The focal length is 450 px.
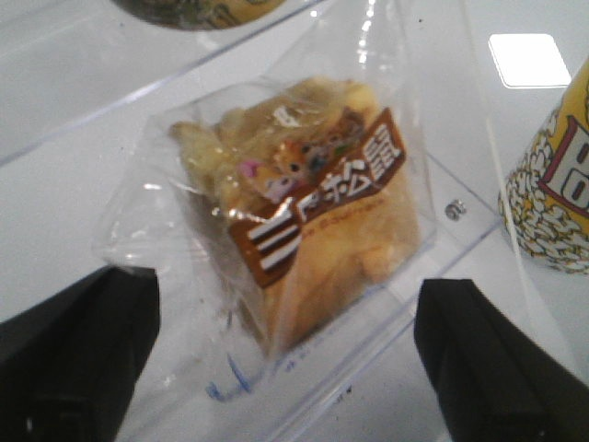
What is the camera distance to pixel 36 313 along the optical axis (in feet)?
0.264

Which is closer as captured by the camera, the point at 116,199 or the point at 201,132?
the point at 201,132

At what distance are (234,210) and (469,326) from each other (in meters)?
0.065

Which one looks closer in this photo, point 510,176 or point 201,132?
point 201,132

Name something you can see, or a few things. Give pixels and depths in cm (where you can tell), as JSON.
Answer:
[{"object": "bread", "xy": [313, 231]}, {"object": "popcorn cup", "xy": [552, 184], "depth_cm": 25.8}]

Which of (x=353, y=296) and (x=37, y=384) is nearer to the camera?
(x=37, y=384)

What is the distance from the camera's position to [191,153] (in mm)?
131

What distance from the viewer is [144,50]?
0.398 metres

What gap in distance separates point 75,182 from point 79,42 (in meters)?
0.152

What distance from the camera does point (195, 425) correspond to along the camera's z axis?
24.9cm

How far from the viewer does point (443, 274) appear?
303mm

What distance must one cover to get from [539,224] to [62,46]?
1.322 ft

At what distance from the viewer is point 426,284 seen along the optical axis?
0.104m

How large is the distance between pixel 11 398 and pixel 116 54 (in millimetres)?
382

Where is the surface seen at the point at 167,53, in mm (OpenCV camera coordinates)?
(-112, -128, 397)

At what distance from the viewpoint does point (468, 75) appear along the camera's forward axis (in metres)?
0.398

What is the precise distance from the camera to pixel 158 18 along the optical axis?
0.415ft

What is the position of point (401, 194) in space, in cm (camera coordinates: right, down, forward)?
(3.6, -0.2, 15.3)
